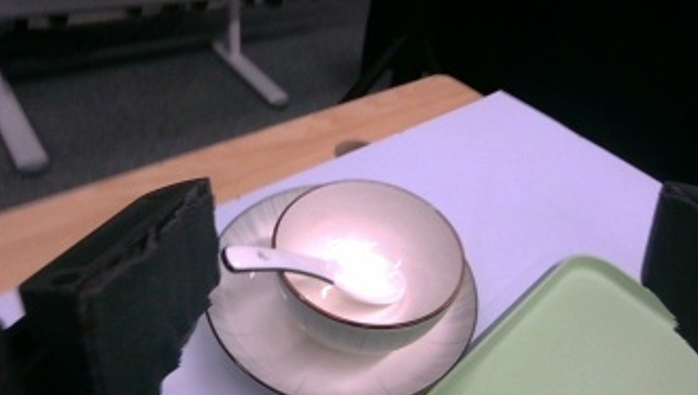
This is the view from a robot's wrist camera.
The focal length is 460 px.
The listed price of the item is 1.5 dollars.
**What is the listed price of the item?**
1.5 dollars

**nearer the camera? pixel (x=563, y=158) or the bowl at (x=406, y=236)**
the bowl at (x=406, y=236)

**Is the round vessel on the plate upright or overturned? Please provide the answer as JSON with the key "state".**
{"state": "upright"}

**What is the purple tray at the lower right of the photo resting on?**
The tray is light green, not purple; it appears to rest on the white tabletop covering.

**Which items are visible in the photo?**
The photo shows a bowl holding a spoon, a plate, a green tray-like object, a table with a white covering, dark gripper jaws and pale furniture legs in the background.

